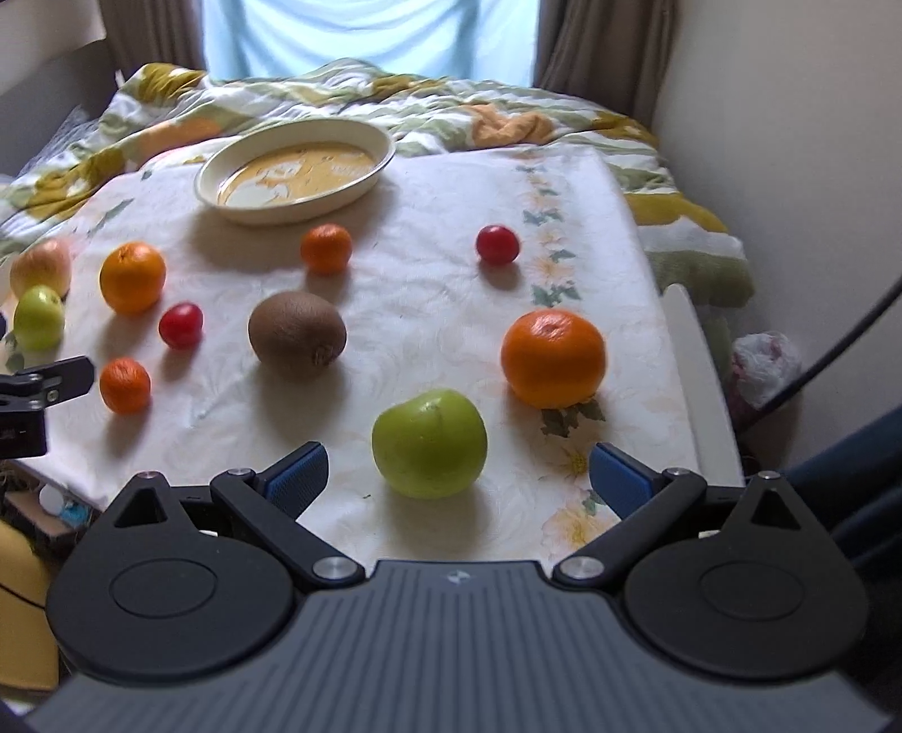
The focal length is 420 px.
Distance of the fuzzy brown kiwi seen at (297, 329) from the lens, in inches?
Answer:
8.1 inches
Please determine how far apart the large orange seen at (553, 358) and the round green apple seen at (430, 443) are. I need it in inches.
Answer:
3.0 inches
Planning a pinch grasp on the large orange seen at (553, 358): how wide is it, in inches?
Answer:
2.2 inches
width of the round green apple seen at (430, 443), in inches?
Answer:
2.0 inches
